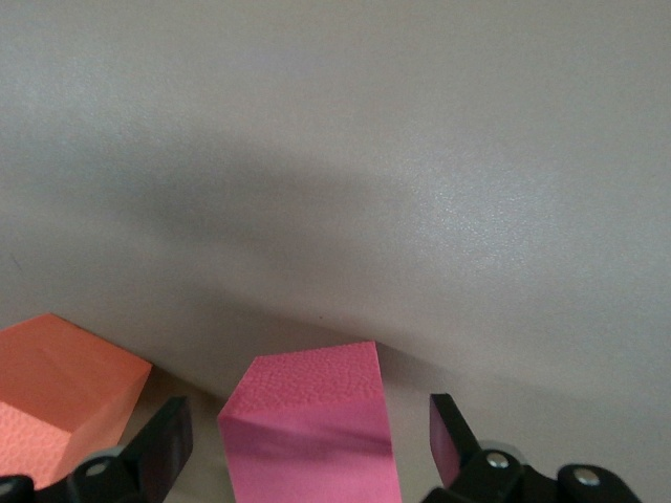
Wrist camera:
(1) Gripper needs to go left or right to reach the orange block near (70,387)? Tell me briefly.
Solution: To center on the orange block near (70,387), the arm must translate left.
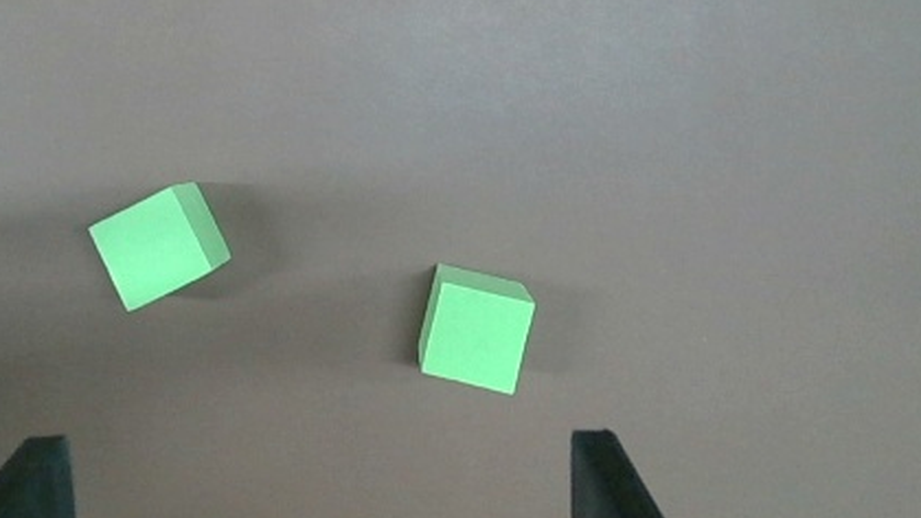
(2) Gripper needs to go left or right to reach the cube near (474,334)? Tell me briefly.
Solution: To center on the cube near (474,334), the arm must translate right.
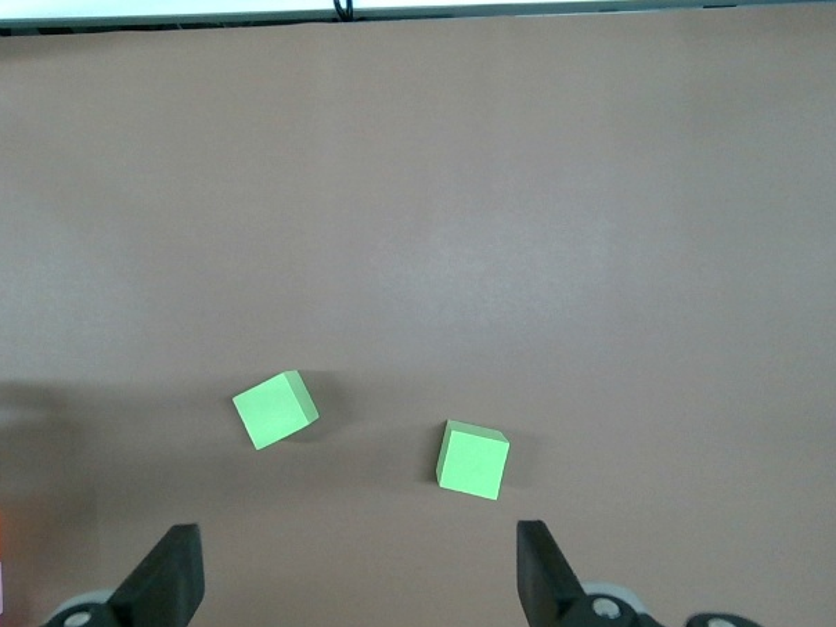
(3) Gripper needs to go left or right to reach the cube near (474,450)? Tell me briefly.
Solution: To center on the cube near (474,450), the arm must translate right.
